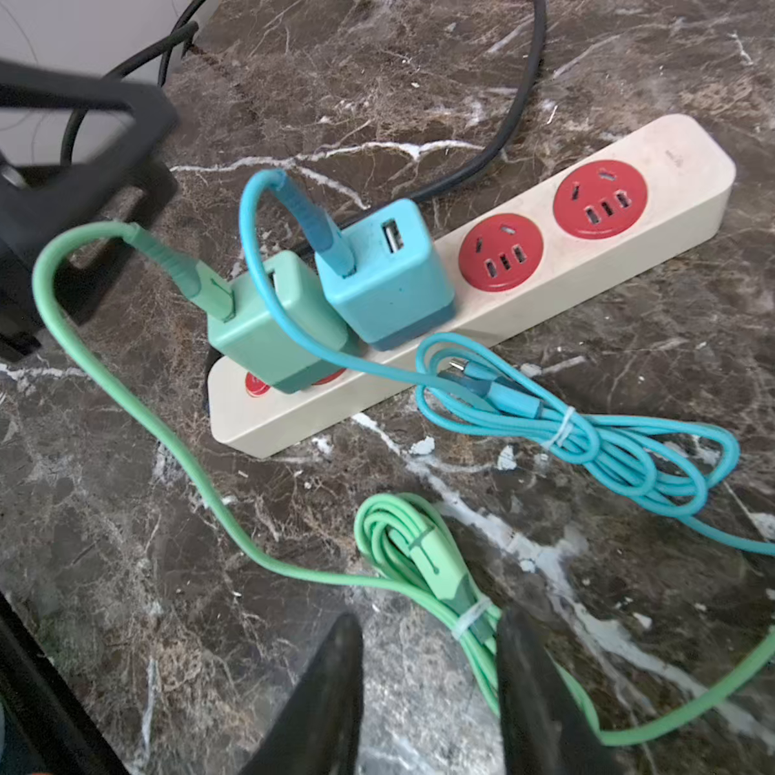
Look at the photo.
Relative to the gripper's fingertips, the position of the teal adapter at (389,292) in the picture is higher.
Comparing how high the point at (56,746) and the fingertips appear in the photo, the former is lower.
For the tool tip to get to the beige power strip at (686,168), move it 10.2 cm right, 8.3 cm up and 13.0 cm forward.
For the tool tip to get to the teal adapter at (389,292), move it 1.5 cm left, 4.7 cm up and 8.8 cm forward.
